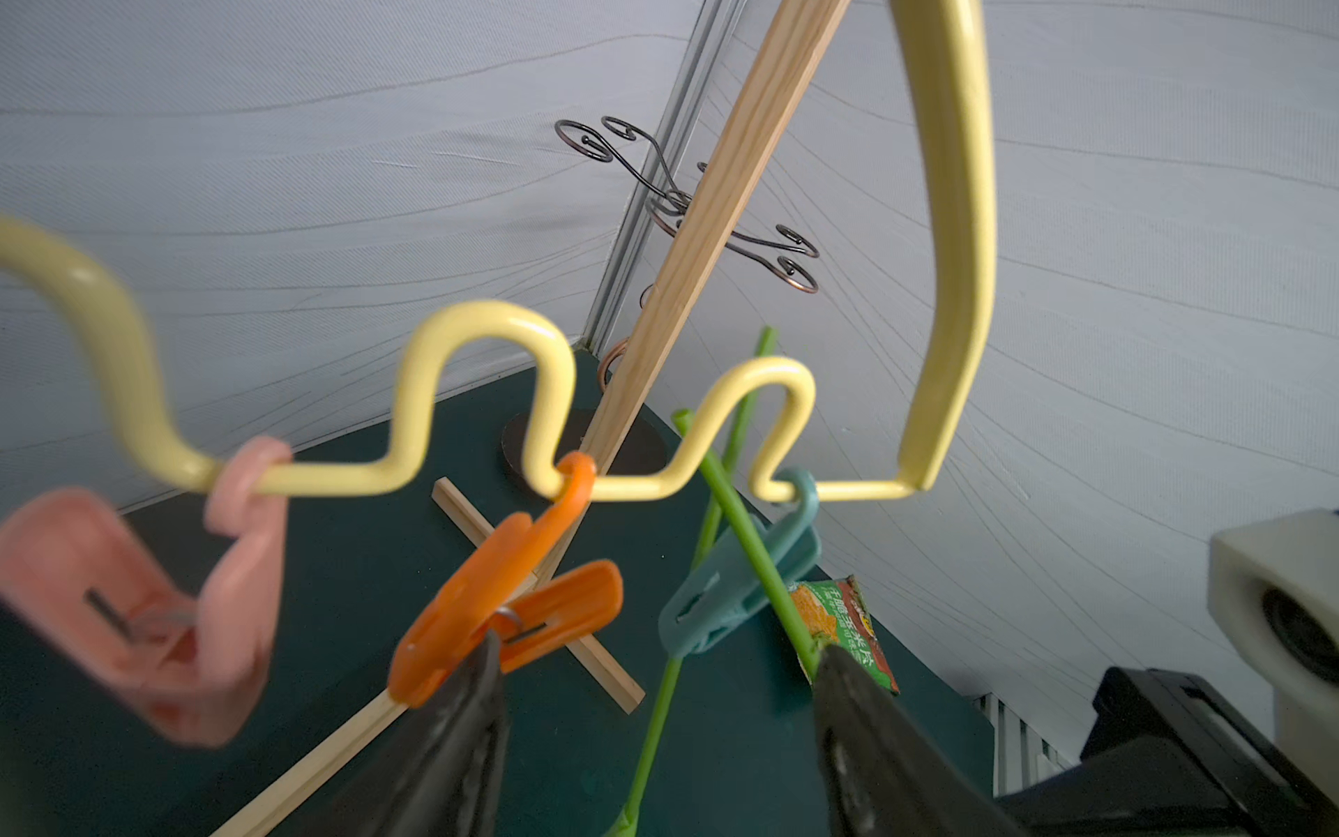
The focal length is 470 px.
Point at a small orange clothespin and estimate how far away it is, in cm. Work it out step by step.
Location: (574, 605)
Endpoints: (470, 557), (561, 645)
Apparent size = sqrt((561 - 470)^2 + (645 - 557)^2) = 127 px
True size: about 2.8 cm
Distance = focal length * true size / apparent size = 470 * 2.8 / 127 = 10.4 cm
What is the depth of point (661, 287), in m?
0.262
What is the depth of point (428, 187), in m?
0.403
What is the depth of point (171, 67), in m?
0.250
